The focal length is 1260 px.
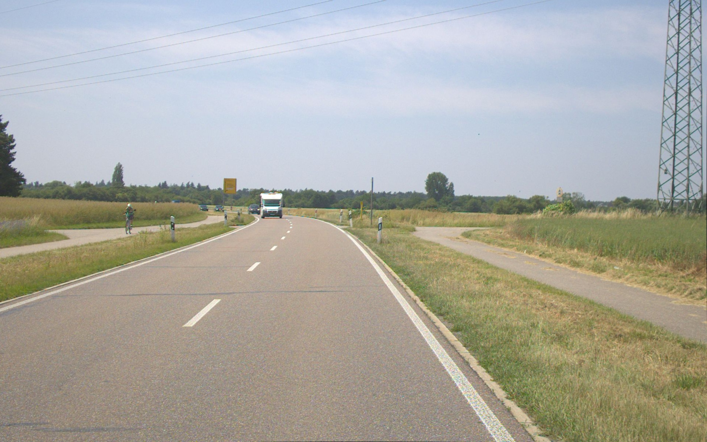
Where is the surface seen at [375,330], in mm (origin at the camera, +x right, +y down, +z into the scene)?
(283, 1310, 14655)

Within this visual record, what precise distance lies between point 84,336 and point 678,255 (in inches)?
865

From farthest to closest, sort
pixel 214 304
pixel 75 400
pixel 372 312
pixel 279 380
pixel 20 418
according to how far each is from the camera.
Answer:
pixel 214 304 → pixel 372 312 → pixel 279 380 → pixel 75 400 → pixel 20 418

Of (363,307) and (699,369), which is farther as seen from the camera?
(363,307)

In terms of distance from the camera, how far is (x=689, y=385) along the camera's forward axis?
9799mm

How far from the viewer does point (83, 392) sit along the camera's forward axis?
9.93m

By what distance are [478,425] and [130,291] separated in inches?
510

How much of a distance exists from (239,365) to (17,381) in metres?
2.05

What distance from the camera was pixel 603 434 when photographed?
309 inches

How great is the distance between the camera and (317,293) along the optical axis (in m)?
20.0

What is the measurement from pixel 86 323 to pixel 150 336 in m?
1.56

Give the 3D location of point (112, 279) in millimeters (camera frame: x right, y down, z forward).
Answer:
(-4571, 1185, 24153)

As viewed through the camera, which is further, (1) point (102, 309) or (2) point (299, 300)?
(2) point (299, 300)

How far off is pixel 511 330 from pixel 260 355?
3.19 meters

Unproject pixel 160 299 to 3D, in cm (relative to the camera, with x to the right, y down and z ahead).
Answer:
(-285, 124, 1891)

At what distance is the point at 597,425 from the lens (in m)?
8.10

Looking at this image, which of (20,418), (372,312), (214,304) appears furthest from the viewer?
(214,304)

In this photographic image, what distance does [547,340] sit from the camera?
13.0 metres

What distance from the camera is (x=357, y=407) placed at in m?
9.42

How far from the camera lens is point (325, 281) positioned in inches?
908

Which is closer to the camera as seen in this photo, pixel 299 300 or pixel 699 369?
pixel 699 369

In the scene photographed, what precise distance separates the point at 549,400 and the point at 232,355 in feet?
13.0

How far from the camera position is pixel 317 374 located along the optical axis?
36.1ft
